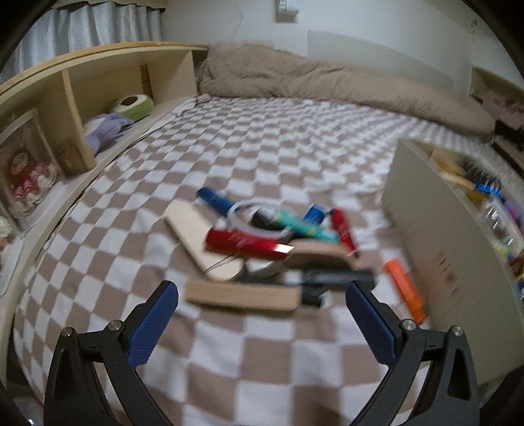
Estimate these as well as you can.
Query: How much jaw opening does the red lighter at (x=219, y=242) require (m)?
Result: Maybe 0.020 metres.
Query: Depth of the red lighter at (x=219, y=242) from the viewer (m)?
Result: Roughly 0.185 metres.
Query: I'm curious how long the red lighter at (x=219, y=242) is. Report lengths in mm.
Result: 80 millimetres.
